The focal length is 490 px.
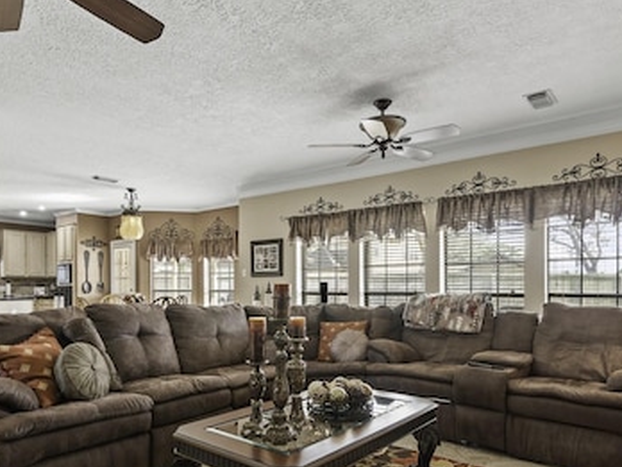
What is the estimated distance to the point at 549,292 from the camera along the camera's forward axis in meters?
5.01

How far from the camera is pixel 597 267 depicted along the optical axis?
478cm

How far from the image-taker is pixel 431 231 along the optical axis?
19.2 feet

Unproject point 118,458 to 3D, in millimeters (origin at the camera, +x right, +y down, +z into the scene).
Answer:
(-1101, 1292, 2676)

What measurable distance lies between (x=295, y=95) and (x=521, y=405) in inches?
116

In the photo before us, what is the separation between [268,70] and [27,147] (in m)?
3.49

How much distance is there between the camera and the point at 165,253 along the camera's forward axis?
9513mm

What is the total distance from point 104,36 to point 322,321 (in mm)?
3059

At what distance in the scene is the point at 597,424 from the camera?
2.93 m

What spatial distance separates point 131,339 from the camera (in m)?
3.59

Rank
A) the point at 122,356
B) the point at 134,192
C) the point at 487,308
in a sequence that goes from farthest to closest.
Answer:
the point at 134,192 > the point at 487,308 > the point at 122,356

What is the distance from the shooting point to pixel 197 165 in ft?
21.6

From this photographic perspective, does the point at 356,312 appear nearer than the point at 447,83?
No

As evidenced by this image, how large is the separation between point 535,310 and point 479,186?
4.73 ft

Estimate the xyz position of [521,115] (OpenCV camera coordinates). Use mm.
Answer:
(1966, -1078, 4817)

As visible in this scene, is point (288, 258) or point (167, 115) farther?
point (288, 258)

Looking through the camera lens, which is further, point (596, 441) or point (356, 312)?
point (356, 312)

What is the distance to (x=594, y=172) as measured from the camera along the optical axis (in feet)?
15.7

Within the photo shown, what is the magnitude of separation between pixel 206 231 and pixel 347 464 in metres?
7.75

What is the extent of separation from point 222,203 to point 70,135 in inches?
155

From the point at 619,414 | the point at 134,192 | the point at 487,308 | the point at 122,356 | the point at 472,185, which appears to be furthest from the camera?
the point at 134,192

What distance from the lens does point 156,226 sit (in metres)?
9.72

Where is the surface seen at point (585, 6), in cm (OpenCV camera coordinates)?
(154, -125, 296)
